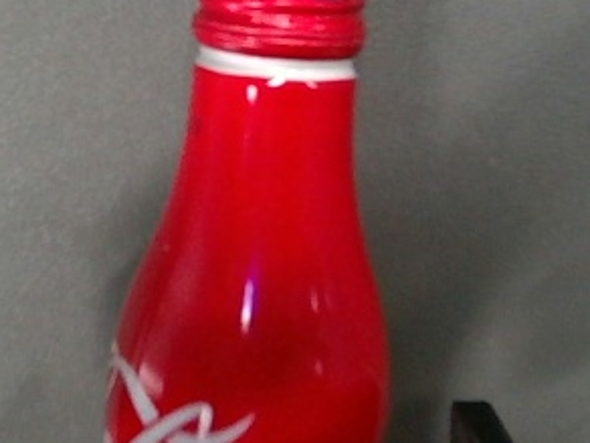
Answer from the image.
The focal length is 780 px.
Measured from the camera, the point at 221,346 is 11.9cm away.
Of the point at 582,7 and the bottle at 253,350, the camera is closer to the bottle at 253,350.
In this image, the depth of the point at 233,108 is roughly 11.6cm.
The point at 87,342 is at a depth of 16.7cm.
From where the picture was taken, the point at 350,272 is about 12.7cm away.
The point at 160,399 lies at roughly 12.1cm from the camera.
